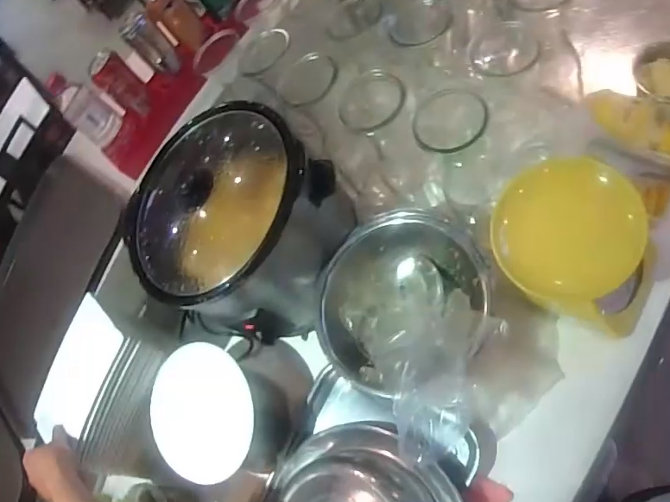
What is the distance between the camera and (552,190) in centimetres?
51.0

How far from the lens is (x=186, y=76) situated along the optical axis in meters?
0.873

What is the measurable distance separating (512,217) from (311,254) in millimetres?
293

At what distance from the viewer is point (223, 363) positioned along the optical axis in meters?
0.722

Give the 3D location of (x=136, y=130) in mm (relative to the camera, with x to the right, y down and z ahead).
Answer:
(-342, -182, 827)

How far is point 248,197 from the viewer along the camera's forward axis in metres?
0.796

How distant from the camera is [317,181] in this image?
0.688 m

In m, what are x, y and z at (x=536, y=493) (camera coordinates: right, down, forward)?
(0.227, 0.313, 0.586)

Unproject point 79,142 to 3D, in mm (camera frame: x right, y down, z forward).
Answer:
(-504, -179, 915)

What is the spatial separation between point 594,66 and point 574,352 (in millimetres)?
490

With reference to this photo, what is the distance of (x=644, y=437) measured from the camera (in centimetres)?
123.7

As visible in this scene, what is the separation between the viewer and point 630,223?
1.598 feet

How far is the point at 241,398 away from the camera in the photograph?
69.2cm

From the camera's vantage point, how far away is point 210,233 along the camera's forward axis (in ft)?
2.528
